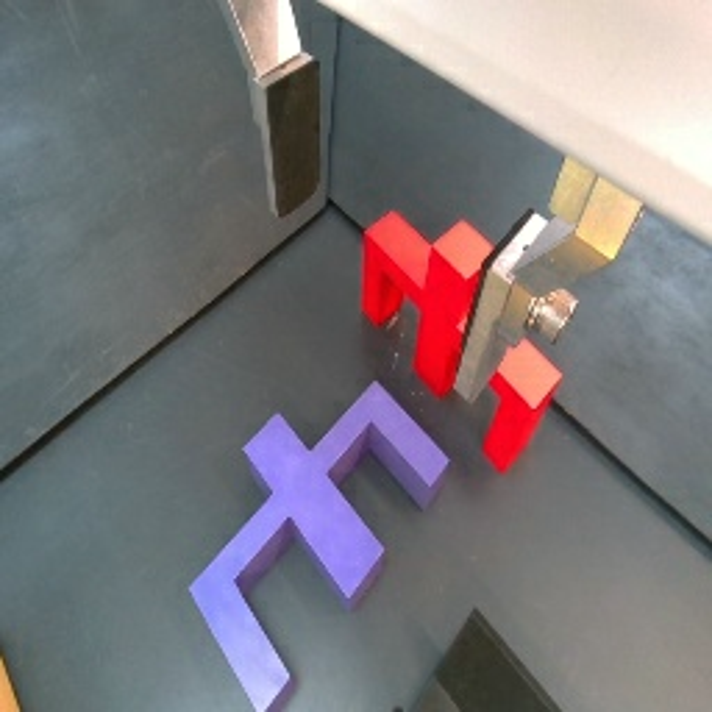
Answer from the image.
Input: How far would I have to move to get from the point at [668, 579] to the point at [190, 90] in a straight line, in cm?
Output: They're about 44.5 centimeters apart.
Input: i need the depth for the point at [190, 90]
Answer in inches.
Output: Maybe 14.2 inches.
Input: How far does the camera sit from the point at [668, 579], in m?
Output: Close to 0.280 meters.
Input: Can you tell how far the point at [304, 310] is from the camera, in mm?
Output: It's roughly 384 millimeters from the lens.
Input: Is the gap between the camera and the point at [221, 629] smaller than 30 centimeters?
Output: Yes
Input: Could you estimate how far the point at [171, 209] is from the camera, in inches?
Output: It's 14.0 inches away.
